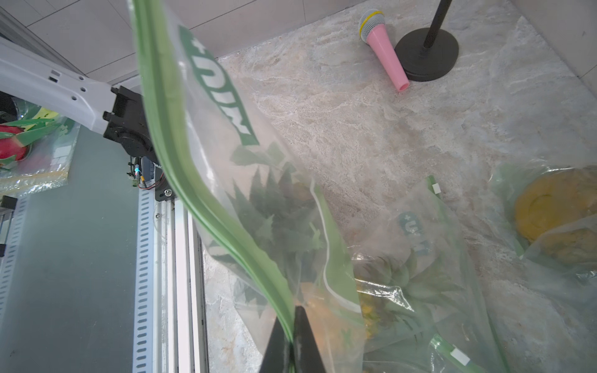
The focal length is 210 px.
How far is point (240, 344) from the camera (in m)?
0.345
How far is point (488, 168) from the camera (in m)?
0.342
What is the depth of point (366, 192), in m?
0.373
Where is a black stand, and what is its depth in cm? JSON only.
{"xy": [426, 49], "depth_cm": 41.4}
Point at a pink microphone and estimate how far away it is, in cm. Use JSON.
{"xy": [372, 31], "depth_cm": 42.8}
